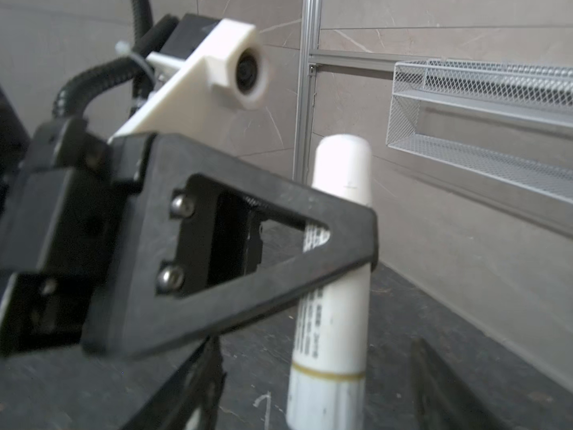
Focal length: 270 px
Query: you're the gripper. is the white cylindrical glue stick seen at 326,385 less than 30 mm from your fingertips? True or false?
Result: True
